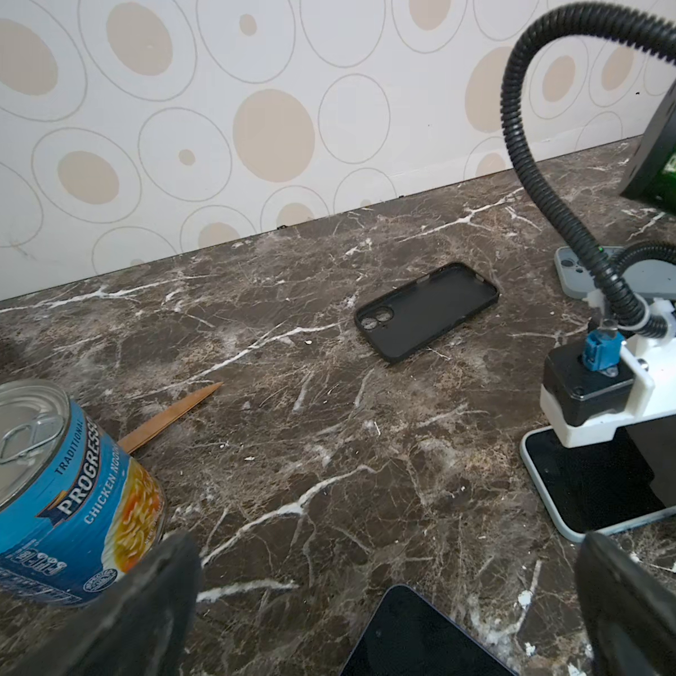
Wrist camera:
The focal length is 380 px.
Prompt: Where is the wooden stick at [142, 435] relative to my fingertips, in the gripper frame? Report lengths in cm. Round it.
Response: 20 cm left, 12 cm down, 19 cm forward.

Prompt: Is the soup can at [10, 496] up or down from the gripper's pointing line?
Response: Down.

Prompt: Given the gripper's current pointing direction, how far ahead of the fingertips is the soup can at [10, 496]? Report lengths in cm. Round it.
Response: Approx. 7 cm.

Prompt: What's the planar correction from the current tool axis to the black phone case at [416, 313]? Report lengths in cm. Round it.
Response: 3 cm right, 7 cm down.

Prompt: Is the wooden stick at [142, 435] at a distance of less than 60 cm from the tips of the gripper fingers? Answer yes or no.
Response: Yes.

